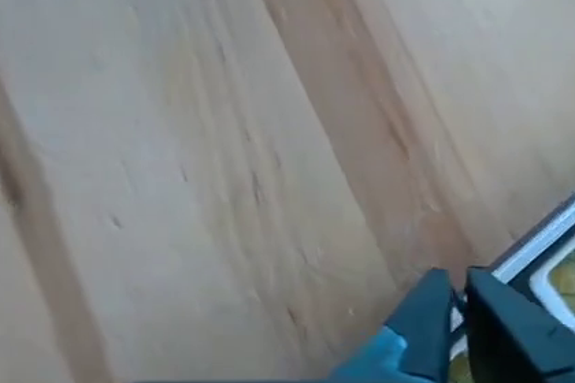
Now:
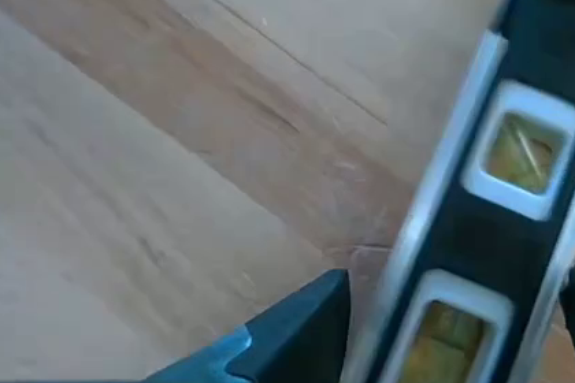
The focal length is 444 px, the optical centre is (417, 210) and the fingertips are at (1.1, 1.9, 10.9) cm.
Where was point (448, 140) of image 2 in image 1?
[533, 243]
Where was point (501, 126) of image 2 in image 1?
[570, 253]
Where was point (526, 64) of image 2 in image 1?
out of view
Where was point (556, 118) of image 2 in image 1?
out of view
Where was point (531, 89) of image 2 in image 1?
out of view
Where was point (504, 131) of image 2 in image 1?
[570, 258]
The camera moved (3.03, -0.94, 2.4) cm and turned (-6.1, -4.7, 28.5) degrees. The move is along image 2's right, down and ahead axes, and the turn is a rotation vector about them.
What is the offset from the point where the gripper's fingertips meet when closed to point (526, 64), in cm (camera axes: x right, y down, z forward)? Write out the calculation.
Match in image 1: out of view, so can't triangulate
Estimated depth ≈ 10.7 cm
Right of the camera = (x - centre x) * depth / focal length = (526 - 417) * 10.7 / 444 = 2.6 cm
Down from the camera = (y - centre y) * depth / focal length = (64 - 210) * 10.7 / 444 = -3.5 cm
Offset = (right, down, depth) - fingertips = (2.6, -3.5, 10.7) - (1.1, 1.9, 10.9) = (1.5, -5.4, -0.2) cm
Is that point where the fingertips would close? no
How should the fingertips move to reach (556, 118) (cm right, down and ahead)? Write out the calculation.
Match in image 1: out of view, so can't triangulate
Estimated depth ≈ 10.6 cm
Right of the camera = (x - centre x) * depth / focal length = (556 - 417) * 10.6 / 444 = 3.3 cm
Down from the camera = (y - centre y) * depth / focal length = (118 - 210) * 10.6 / 444 = -2.2 cm
Offset = (right, down, depth) - fingertips = (3.3, -2.2, 10.6) - (1.1, 1.9, 10.9) = (2.2, -4.1, -0.3) cm
Is that point where the fingertips would close? no
